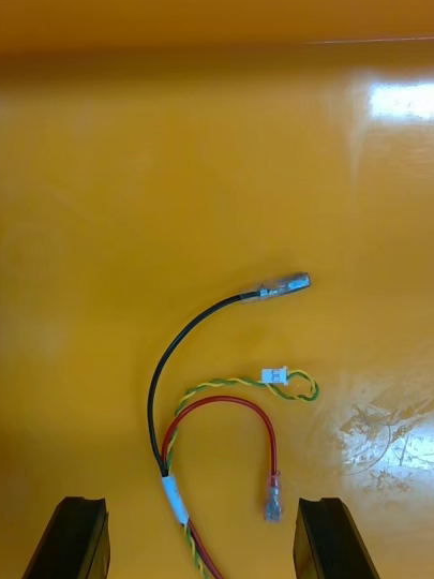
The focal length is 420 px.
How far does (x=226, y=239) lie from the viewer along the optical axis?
136mm

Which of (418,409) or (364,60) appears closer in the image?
(364,60)

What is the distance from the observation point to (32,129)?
0.400 ft

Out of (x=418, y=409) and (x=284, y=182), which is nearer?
(x=284, y=182)

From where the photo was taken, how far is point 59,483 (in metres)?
0.154

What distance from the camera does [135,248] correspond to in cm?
13.4

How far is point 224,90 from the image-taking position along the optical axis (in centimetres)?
12.4

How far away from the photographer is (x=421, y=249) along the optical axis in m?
0.143

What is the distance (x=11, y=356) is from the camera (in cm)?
13.9

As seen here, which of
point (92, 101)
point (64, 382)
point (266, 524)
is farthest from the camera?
point (266, 524)

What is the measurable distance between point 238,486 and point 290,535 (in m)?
0.035

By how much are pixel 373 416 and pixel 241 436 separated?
50 millimetres

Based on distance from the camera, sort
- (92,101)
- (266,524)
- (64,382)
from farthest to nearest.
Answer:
(266,524), (64,382), (92,101)

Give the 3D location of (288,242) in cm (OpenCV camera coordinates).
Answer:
(2.3, -1.5, 13.8)

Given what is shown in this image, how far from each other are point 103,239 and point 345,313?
0.084m

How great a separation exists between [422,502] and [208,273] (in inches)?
5.24

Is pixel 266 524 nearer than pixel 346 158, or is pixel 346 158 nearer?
pixel 346 158

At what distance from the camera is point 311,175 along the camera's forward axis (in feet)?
0.436

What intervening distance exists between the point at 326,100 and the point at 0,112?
0.095 m

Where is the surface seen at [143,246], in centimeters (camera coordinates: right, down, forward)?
(-2.3, -1.4, 13.4)

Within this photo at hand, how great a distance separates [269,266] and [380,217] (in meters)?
0.039

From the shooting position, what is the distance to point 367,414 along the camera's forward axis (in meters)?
0.159

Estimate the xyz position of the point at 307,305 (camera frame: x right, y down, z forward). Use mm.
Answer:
(30, 5, 144)
